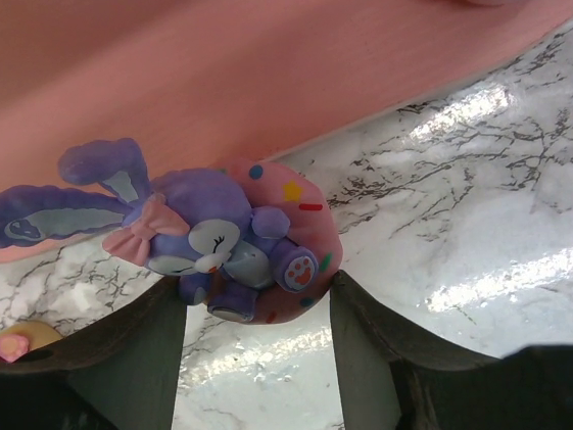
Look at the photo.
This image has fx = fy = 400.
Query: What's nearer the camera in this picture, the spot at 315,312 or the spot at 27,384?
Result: It looks like the spot at 27,384 is nearer.
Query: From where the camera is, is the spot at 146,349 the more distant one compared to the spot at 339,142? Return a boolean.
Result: False
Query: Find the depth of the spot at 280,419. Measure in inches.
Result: About 8.2 in.
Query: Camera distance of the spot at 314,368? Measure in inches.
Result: The spot at 314,368 sits about 8.0 in away.
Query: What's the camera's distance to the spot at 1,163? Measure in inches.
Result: 7.6 in, roughly.
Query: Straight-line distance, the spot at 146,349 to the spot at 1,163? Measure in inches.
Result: Best guess: 6.1 in.
